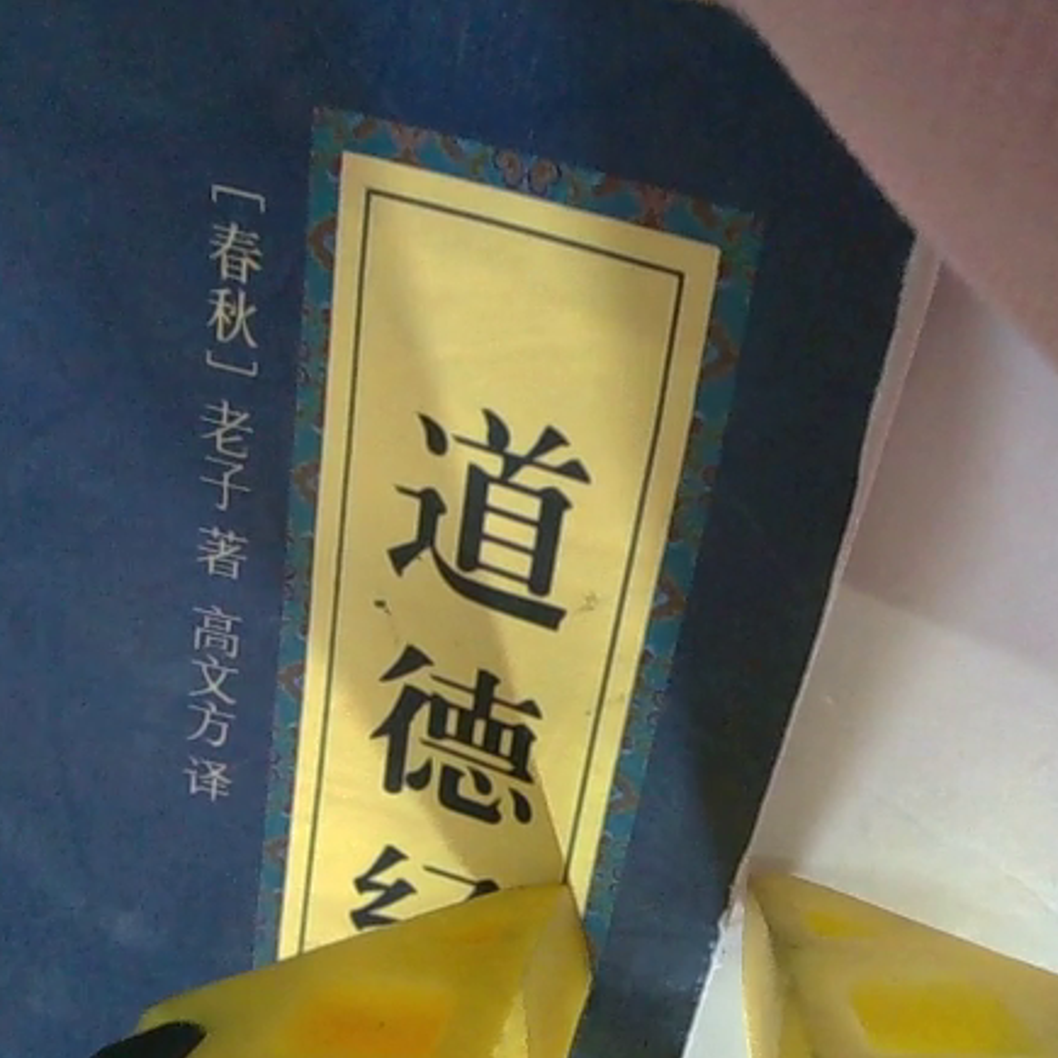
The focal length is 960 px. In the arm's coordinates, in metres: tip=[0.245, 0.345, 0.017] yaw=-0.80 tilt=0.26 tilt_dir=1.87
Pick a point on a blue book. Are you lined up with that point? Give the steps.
Blue book: pixel (86, 609)
Going straight down, the gripper lands at: (653, 924)
Error right in the image ≈ -0.049 m
Error up in the image ≈ 0.033 m
Image right, in the arm's axes = (cos(yaw), sin(yaw)) = (cos(-0.80), sin(-0.80)) = (0.697, -0.717)
Image up, in the arm's axes = (-sin(yaw), cos(yaw)) = (0.717, 0.697)
Move = error right * image right + error up * image up = -0.049 * (0.697, -0.717) + 0.033 * (0.717, 0.697) = (-0.010, 0.058) m
Target = tip + move = (0.245, 0.345) + (-0.010, 0.058) = (0.235, 0.403) m
Length of the move = sqrt((-0.010)^2 + 0.058^2) = 0.059 m
Lined up (within 0.02 m)? 0.059 >= 0.02, so no
